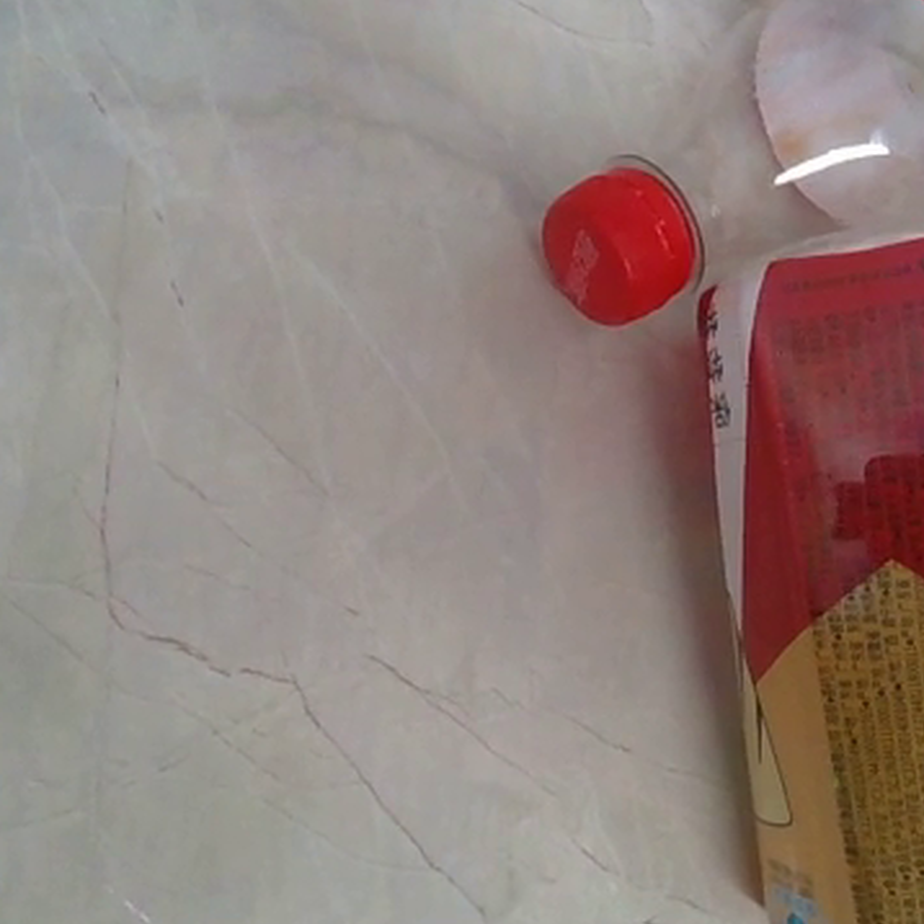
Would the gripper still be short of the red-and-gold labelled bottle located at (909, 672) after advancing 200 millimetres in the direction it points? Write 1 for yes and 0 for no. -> 0
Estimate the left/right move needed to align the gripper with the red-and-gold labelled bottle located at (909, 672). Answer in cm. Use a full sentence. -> For the fingers to line up with the red-and-gold labelled bottle located at (909, 672), the hand should shift 8 centimetres to the right.
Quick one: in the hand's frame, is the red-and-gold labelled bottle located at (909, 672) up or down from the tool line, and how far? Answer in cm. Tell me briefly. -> It's 4 centimetres down in the gripper's frame.
